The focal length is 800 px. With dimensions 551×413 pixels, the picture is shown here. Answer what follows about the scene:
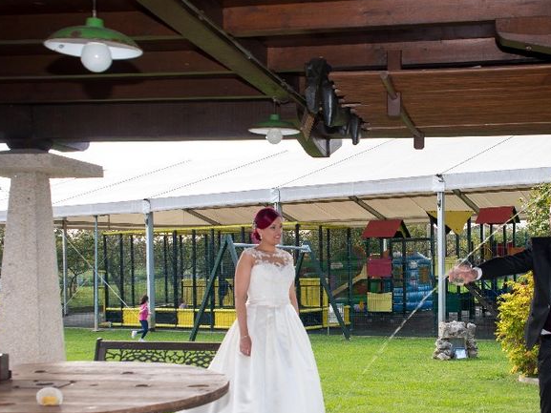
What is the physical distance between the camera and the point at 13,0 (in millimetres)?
4301

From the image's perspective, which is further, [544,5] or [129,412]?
[544,5]

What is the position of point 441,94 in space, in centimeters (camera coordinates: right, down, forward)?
(99, -66, 472)

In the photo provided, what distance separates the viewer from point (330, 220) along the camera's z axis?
20884mm

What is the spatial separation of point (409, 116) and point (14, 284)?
11.0 ft

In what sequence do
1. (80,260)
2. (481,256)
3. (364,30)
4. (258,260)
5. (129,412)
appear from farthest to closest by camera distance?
1. (80,260)
2. (481,256)
3. (258,260)
4. (364,30)
5. (129,412)

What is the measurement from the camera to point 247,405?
17.6 feet

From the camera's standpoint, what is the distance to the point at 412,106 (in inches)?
200

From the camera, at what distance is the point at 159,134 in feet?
21.2

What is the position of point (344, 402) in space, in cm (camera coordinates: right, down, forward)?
(73, 207, 841)

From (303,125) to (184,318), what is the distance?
1315cm

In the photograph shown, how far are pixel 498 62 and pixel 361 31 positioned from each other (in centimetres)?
88

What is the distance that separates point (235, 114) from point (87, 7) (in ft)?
6.81

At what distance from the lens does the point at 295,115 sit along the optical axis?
5994 mm

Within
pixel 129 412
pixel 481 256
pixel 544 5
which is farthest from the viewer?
pixel 481 256

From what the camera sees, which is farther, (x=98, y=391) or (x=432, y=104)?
(x=432, y=104)

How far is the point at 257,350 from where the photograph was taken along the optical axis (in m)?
5.51

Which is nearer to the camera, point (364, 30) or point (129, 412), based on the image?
point (129, 412)

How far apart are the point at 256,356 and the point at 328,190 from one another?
32.0 feet

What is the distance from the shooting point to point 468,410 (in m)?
7.77

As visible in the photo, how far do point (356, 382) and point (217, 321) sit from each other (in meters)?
8.43

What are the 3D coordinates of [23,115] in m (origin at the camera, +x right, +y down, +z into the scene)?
(-2.05, -0.74, 6.71)

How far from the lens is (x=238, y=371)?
5463mm
